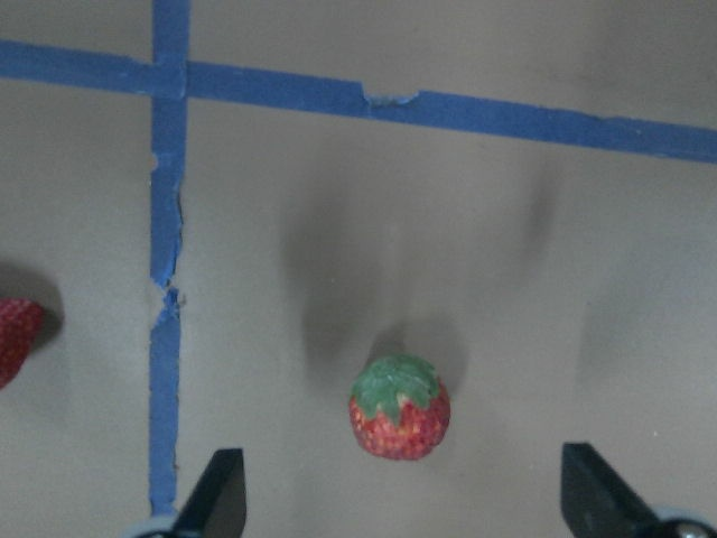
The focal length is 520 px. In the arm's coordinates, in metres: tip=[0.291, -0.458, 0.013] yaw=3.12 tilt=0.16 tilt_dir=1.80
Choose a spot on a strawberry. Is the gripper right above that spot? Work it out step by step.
Strawberry: pixel (399, 404)
Where the gripper would land: (399, 458)
Error right in the picture ≈ 0.000 m
Error up in the picture ≈ 0.021 m
Picture right, in the arm's axes = (cos(yaw), sin(yaw)) = (cos(3.12), sin(3.12)) = (-1.000, 0.022)
Picture up, in the arm's axes = (-sin(yaw), cos(yaw)) = (-0.022, -1.000)
Move = error right × picture right + error up × picture up = 0.000 × (-1.000, 0.022) + 0.021 × (-0.022, -1.000) = (0.000, -0.021) m
New position = tip + move = (0.291, -0.458) + (0.000, -0.021) = (0.291, -0.479) m
Length of the move = √(0.000² + (-0.021)²) = 0.021 m
Lined up (within 0.02 m)? 0.021 ≥ 0.02, so no
